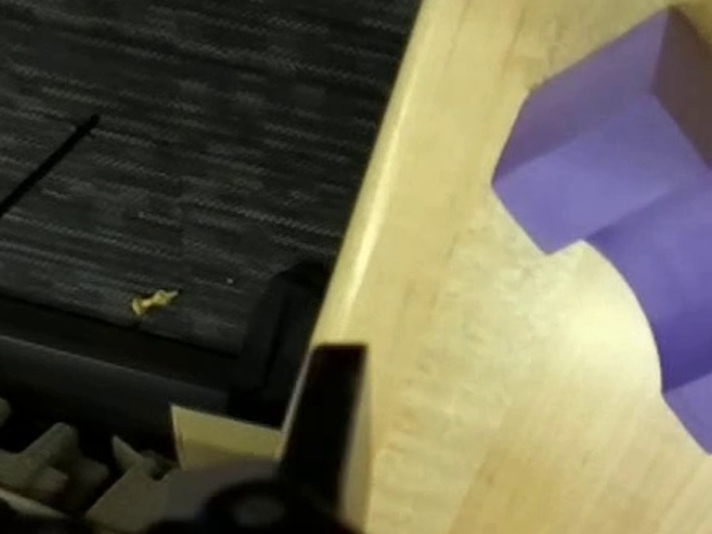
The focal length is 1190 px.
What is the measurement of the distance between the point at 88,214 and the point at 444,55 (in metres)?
1.432

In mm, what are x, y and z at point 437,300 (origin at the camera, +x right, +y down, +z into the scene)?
(20, 8, 287)

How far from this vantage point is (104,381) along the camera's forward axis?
62.65 inches

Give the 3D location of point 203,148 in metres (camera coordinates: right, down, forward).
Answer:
(-0.188, -0.149, 1.513)

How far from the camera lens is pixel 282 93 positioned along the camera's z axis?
143.3 centimetres

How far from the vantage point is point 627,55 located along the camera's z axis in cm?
22.0

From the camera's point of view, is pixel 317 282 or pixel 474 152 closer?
pixel 474 152

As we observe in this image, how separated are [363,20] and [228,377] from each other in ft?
1.696

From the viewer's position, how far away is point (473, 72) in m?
0.250

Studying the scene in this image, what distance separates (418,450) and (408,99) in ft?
0.344

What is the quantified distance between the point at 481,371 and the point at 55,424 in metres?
1.362

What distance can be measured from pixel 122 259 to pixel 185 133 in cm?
23.8

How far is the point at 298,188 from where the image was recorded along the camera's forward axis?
1.502 meters

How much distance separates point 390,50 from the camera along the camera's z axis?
1.358m

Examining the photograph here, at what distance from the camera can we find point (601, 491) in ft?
1.005

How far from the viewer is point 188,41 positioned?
143.6 cm

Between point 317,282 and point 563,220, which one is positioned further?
point 317,282

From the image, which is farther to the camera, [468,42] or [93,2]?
[93,2]

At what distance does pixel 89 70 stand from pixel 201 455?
0.496 metres

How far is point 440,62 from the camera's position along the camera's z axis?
25.1 cm

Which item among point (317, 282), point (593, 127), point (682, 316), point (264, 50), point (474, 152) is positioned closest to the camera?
point (593, 127)

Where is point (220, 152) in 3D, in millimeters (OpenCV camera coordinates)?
(-166, -143, 1510)

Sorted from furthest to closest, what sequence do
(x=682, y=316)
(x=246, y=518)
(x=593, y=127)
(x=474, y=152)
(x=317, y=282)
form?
(x=317, y=282) > (x=474, y=152) > (x=682, y=316) > (x=593, y=127) > (x=246, y=518)
